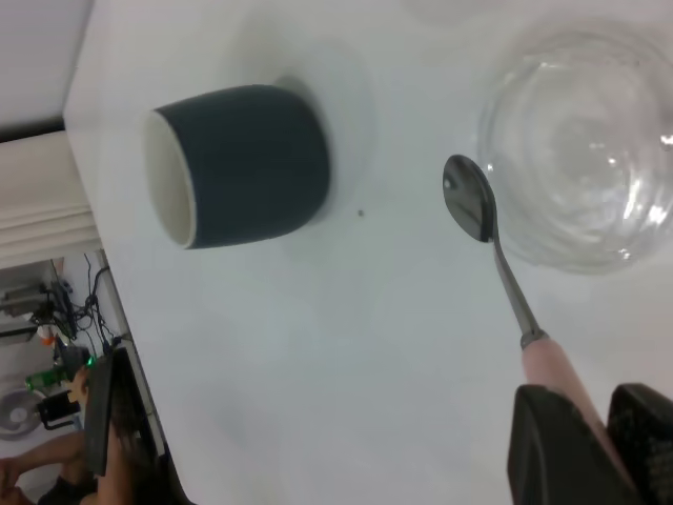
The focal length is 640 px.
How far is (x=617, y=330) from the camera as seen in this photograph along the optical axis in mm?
249

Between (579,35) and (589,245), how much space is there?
0.078m

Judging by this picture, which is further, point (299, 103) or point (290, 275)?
point (290, 275)

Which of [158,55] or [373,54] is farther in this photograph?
[158,55]

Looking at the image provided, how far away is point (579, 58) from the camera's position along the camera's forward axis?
0.233m

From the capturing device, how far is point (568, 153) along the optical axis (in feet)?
0.809

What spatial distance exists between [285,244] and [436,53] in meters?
0.207

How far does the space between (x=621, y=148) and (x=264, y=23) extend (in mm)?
255

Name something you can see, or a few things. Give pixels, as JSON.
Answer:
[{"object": "pink spoon", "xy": [495, 241]}, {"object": "transparent cup lid", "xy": [579, 158]}]

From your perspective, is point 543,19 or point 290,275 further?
point 290,275

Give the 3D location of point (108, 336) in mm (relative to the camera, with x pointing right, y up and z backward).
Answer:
(-512, -180, -1486)

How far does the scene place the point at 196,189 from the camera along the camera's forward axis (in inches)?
13.08

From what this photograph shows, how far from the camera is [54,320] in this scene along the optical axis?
2056 mm

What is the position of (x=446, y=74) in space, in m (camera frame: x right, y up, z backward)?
(0.052, 0.083, -0.289)

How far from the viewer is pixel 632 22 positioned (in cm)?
21.5

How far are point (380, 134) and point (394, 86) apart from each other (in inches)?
1.10

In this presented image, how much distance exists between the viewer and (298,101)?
0.383 m

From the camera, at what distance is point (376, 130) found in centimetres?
34.0
